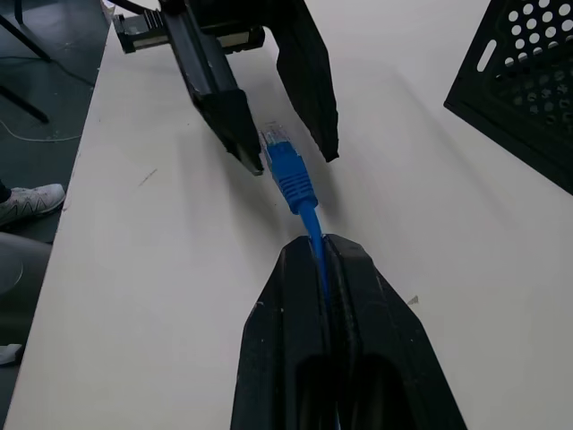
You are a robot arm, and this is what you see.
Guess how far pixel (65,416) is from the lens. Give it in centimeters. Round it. 13 centimeters
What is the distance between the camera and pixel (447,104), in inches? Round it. 9 inches
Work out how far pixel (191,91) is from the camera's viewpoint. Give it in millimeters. 132 millimeters
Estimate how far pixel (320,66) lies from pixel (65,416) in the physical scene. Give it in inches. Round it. 6 inches
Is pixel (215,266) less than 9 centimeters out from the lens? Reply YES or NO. NO
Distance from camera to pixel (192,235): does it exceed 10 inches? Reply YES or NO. NO
